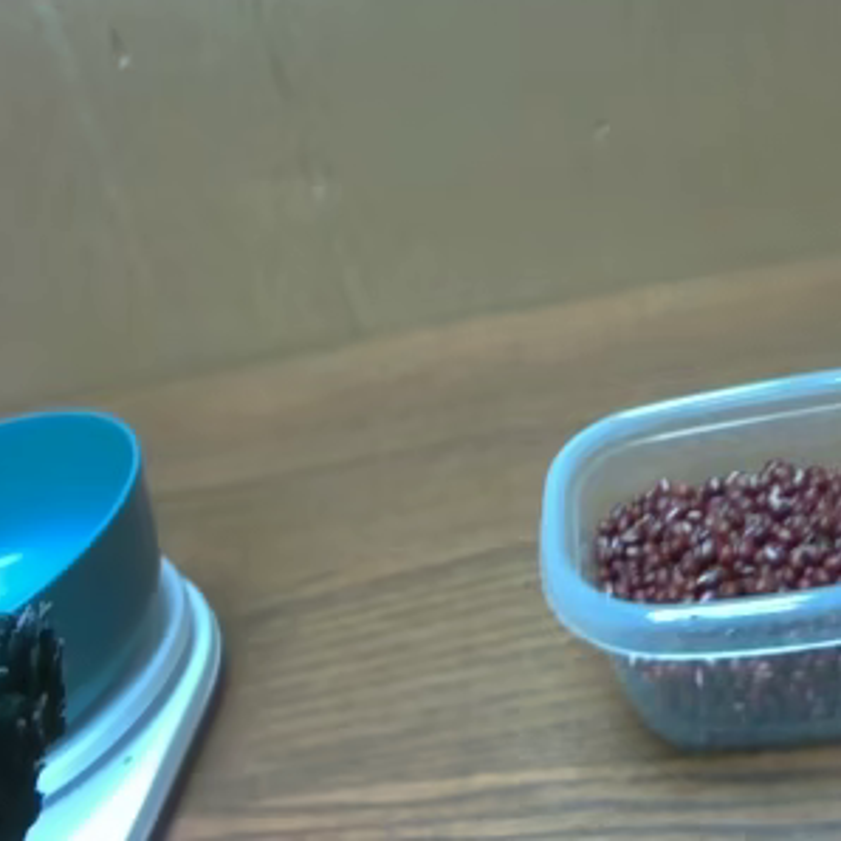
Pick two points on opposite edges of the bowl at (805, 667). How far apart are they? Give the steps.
True size ≈ 12.4 cm
Edges: (797, 377), (839, 739)
Size in the image = √((839 − 797)² + (739 − 377)²) = 364 px
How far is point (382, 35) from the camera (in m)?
0.568
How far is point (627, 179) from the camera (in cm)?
59.9
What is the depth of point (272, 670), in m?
0.371
